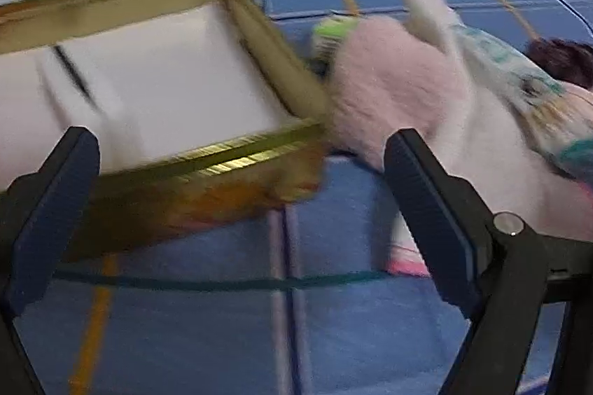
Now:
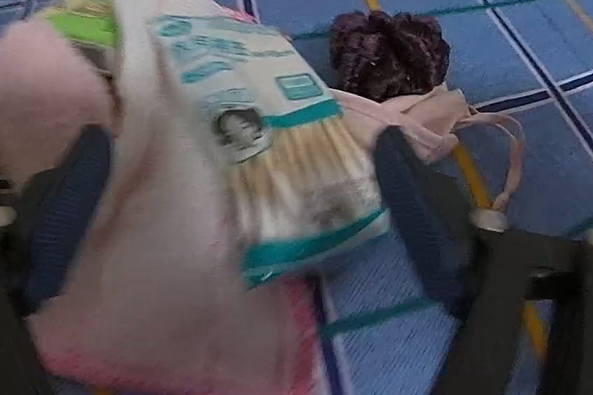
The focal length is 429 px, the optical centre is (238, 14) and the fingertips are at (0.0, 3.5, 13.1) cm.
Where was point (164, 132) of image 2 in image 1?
[481, 95]
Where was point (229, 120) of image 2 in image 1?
[534, 81]
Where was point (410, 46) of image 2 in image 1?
[586, 57]
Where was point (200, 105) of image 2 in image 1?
[511, 75]
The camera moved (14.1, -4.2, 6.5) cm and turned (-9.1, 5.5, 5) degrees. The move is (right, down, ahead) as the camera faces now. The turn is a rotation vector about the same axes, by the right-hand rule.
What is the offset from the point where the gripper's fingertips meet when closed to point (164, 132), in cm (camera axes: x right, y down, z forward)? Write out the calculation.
In image 1: (481, 95)
Lens distortion: too large to triangulate
Estimated depth ≈ 13.8 cm
Right of the camera ≈ -2.5 cm
Down from the camera ≈ 3.9 cm
Offset = (right, down, depth) - fingertips = (-2.5, 3.9, 13.8) - (0.0, 3.5, 13.1) = (-2.5, 0.4, 0.7) cm
If I closed now, would that point be between the fingertips? maybe
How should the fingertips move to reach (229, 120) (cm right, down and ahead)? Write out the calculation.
In image 1: (534, 81)
Lens distortion: too large to triangulate
Estimated depth ≈ 14.1 cm
Right of the camera = (x - centre x) × depth / focal length = (229 - 238) × 14.1 / 429 = -0.3 cm
Down from the camera = (y - centre y) × depth / focal length = (120 - 14) × 14.1 / 429 = 3.5 cm
Offset = (right, down, depth) - fingertips = (-0.3, 3.5, 14.1) - (0.0, 3.5, 13.1) = (-0.3, 0.0, 1.0) cm
If I closed now, would that point be between the fingertips? maybe
